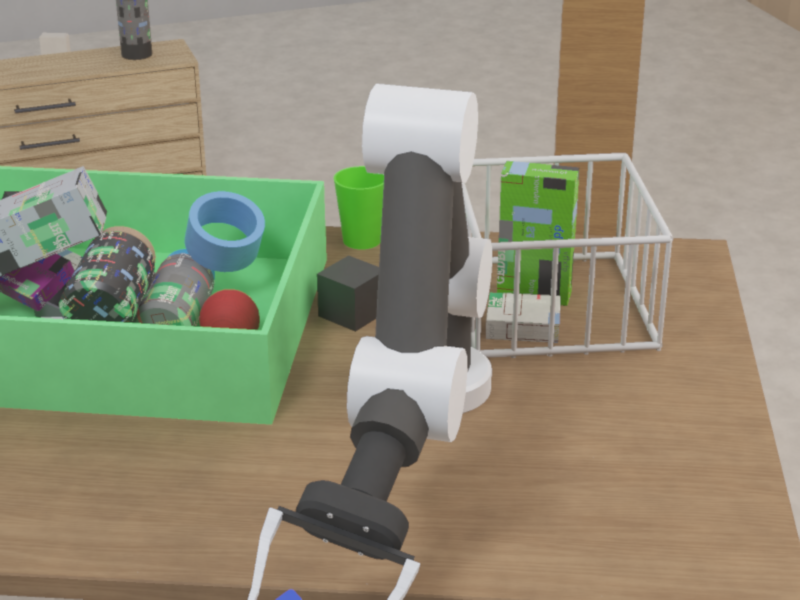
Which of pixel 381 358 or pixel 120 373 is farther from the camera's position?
pixel 120 373

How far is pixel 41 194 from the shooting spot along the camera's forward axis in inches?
71.31

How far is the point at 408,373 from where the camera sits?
1.384m

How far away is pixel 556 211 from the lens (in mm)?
1862

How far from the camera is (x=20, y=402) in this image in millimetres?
1716

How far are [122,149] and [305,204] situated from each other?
173.6 cm

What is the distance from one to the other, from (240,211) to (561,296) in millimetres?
430

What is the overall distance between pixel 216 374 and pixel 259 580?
0.431m

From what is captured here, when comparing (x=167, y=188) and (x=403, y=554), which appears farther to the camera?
(x=167, y=188)

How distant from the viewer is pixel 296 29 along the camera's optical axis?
5.188 metres

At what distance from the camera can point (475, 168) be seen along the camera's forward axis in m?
4.172

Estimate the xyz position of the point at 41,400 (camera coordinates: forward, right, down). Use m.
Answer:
(1.711, -0.415, 0.116)

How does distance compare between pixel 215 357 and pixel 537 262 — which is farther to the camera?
pixel 537 262

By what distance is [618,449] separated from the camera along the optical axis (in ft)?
5.405

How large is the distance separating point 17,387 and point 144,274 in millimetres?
204

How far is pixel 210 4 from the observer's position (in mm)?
5261

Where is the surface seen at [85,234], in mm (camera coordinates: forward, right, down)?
(1807, -384, -80)

